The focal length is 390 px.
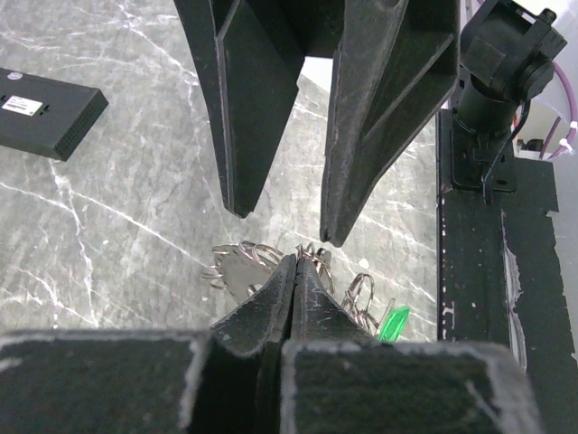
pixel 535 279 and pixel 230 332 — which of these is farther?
pixel 535 279

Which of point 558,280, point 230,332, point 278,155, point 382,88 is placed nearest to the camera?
point 230,332

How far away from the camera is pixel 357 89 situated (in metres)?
0.11

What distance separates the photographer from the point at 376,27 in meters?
0.10

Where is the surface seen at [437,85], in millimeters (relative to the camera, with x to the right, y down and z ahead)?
(56, -49, 142)

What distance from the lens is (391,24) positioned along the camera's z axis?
0.10 meters

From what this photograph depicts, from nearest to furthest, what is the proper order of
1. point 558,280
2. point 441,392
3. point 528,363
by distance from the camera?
1. point 441,392
2. point 528,363
3. point 558,280

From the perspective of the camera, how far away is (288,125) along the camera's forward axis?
1.589 feet

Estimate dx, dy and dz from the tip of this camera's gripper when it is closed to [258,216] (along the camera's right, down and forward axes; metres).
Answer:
(-0.036, -0.019, 0.277)

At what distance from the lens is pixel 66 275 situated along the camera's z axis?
0.41m

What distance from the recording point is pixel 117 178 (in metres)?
0.47

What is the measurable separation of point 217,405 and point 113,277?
1.333 feet

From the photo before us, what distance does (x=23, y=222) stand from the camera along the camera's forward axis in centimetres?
44.8

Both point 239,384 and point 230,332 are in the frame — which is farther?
point 230,332

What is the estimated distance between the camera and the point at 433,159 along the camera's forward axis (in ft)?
1.45

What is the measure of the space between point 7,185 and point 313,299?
507mm

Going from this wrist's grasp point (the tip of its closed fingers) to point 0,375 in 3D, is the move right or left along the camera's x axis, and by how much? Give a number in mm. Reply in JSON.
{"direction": "left", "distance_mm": 28}

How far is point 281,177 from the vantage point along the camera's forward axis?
1.470ft

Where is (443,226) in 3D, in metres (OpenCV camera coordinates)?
(0.163, 0.010, 0.399)

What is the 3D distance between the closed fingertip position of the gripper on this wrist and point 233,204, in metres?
0.03

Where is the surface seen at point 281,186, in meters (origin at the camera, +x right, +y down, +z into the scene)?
(-0.008, -0.034, 0.442)

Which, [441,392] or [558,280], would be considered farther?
[558,280]

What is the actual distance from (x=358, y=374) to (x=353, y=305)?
13.65 inches

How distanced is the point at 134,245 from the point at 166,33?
345 millimetres

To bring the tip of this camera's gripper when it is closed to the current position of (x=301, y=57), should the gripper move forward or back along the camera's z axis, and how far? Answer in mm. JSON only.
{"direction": "forward", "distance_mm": 20}

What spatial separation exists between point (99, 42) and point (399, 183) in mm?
487

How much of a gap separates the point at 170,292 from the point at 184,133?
0.670ft
